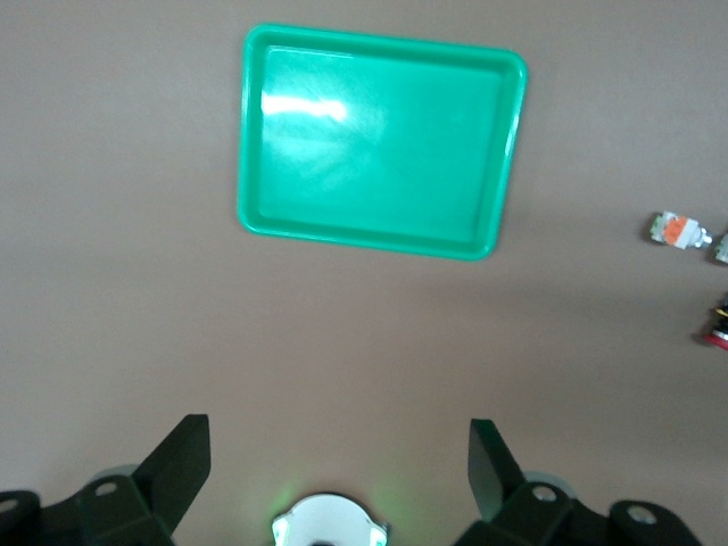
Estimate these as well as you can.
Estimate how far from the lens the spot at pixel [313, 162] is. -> about 0.577 m
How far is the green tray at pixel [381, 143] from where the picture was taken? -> about 0.566 m
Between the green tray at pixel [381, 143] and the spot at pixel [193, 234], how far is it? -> about 0.286 m
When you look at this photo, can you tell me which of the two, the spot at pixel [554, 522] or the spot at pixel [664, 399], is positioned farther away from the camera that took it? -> the spot at pixel [664, 399]
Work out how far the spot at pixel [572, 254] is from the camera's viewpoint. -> about 0.594 m
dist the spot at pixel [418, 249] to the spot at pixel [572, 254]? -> about 0.212 m
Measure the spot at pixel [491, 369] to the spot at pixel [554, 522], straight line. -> about 0.574 m
